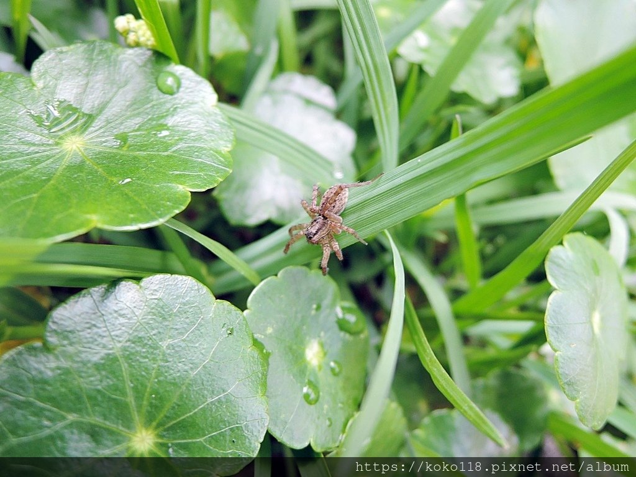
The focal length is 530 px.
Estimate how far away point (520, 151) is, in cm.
7.1
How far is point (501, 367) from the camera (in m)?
0.11
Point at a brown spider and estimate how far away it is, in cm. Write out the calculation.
Position in the image: (325, 221)
Endpoints: (322, 273), (345, 184)
Span in pixels = √((345 − 322)² + (273 − 184)²) = 92 px
Physical span ≈ 1.6 cm
Distance = focal length × physical span ÷ span in pixels = 530 × 1.6 ÷ 92 = 9.2 cm
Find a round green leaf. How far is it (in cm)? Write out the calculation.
Position in the image: (587, 325)
Endpoints: (579, 233), (594, 428)
Span in pixels = √((594 − 579)² + (428 − 233)²) = 196 px
Physical span ≈ 3.1 cm
Distance = focal length × physical span ÷ span in pixels = 530 × 3.1 ÷ 196 = 8.4 cm
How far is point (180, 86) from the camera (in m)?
0.09
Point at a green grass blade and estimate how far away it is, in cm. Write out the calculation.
Position in the image: (380, 369)
Endpoints: (358, 455), (388, 232)
Span in pixels = √((388 − 358)² + (455 − 232)²) = 225 px
Physical span ≈ 3.2 cm
Distance = focal length × physical span ÷ span in pixels = 530 × 3.2 ÷ 225 = 7.5 cm
